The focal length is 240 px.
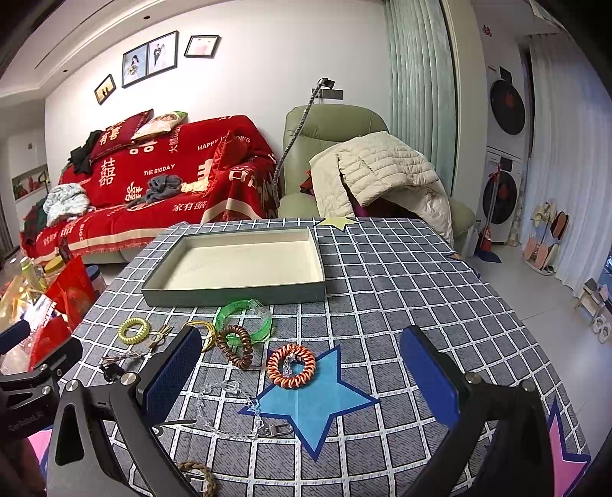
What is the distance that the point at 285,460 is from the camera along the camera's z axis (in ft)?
0.491

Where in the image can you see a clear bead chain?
(230, 411)

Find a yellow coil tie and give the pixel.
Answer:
(134,330)

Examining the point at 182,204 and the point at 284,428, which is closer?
the point at 284,428

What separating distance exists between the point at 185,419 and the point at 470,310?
0.414 meters

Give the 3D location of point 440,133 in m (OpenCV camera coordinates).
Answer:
(0.827, -0.749, 1.054)

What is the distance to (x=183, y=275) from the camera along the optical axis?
1.326 feet

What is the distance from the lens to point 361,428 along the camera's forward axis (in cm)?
17.4

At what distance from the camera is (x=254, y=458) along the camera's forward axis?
0.150m

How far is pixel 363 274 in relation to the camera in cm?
39.9

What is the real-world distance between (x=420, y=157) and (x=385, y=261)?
27.38 inches

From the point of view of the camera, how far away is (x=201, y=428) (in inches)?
6.74

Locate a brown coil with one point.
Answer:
[237,344]

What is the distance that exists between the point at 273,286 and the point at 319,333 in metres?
0.089

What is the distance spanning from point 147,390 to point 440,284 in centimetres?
42.5

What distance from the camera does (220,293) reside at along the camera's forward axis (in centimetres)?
31.8

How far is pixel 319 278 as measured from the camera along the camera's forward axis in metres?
0.383

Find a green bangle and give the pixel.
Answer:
(245, 315)

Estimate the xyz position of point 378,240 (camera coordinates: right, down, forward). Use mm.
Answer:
(181, -47, 515)

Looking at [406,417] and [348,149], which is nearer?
[406,417]

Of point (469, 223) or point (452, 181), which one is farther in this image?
point (452, 181)

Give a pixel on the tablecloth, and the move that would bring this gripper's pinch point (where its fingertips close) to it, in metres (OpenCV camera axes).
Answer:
(402, 306), offset (0.151, 0.030, 0.191)

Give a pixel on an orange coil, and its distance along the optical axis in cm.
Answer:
[292, 366], 24.4 cm
